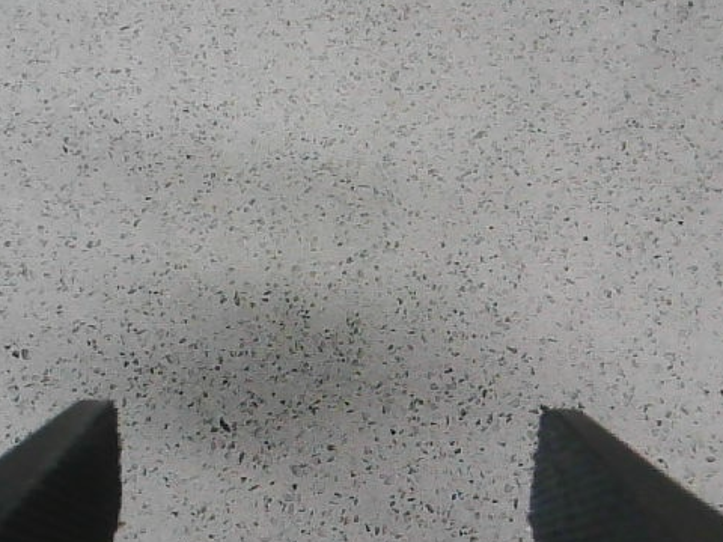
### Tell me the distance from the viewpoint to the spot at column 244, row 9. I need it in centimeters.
It's about 35.7 centimeters away.

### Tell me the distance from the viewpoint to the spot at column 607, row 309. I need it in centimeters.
It's about 30.1 centimeters away.

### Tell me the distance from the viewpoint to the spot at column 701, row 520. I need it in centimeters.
It's about 8.4 centimeters away.

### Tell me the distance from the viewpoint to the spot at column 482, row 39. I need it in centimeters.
It's about 35.5 centimeters away.

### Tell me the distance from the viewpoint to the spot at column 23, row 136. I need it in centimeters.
It's about 32.3 centimeters away.

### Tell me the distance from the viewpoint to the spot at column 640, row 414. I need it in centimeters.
It's about 28.3 centimeters away.

